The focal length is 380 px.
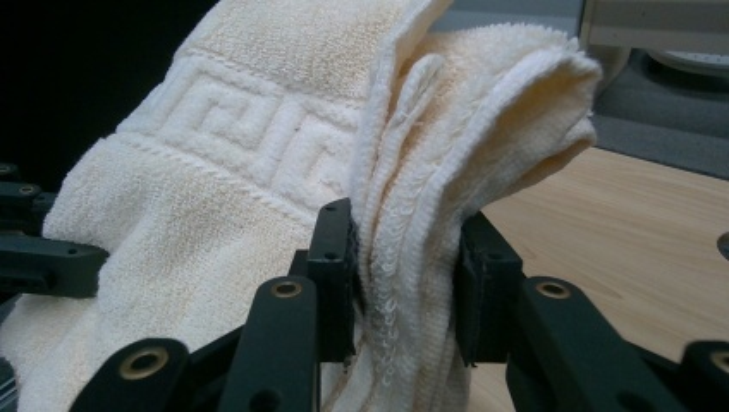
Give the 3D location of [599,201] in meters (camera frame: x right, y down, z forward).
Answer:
(0.238, -0.004, 0.376)

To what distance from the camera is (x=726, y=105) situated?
4.327 feet

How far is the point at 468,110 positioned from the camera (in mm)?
82

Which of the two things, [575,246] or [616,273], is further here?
[575,246]

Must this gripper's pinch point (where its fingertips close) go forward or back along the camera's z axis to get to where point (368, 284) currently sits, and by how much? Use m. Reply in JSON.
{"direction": "back", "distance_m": 0.027}

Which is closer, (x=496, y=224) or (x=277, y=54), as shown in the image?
(x=277, y=54)

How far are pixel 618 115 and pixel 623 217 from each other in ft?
4.327

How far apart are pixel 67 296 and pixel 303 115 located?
123mm

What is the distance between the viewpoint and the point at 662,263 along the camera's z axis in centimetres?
31.4

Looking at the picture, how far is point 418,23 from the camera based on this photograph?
0.095 metres

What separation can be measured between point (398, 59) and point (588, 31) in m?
1.409

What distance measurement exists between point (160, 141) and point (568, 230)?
13.99 inches

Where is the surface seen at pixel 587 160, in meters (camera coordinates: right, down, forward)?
(0.255, -0.052, 0.425)

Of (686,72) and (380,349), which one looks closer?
(380,349)

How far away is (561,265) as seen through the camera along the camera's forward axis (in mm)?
332

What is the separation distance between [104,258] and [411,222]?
0.407 ft

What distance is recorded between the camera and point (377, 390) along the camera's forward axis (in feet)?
0.277

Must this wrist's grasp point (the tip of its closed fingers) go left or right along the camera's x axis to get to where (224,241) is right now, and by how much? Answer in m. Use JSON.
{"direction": "left", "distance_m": 0.049}

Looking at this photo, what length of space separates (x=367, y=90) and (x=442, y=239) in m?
0.045

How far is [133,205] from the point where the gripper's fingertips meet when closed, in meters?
0.087

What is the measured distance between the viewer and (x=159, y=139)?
0.128 metres

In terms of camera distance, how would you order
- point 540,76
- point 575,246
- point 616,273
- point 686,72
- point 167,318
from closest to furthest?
point 540,76, point 167,318, point 616,273, point 575,246, point 686,72

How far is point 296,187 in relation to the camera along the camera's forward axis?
0.104 meters

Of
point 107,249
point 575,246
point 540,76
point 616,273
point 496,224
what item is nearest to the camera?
point 540,76

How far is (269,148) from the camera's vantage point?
11.1 cm

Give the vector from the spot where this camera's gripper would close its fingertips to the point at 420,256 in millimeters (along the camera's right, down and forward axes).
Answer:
(3, 4, -33)

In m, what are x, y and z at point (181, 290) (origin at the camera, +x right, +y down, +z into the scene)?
(-0.053, 0.025, 0.107)
